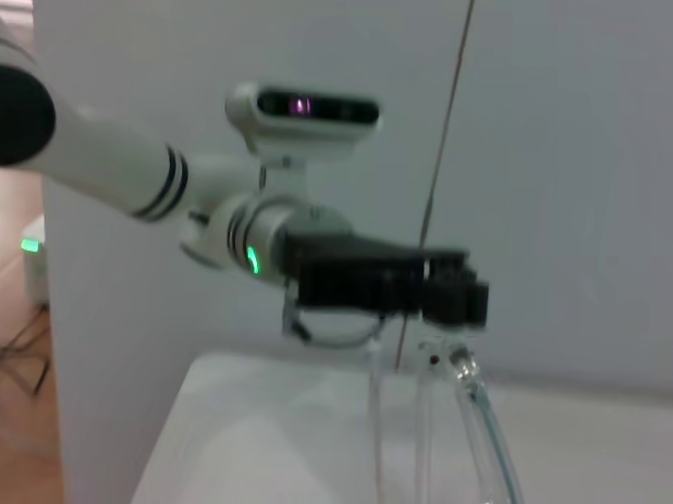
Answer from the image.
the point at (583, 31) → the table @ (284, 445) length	18.4 inches
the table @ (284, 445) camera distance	24.3 inches
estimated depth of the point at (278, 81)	25.1 inches
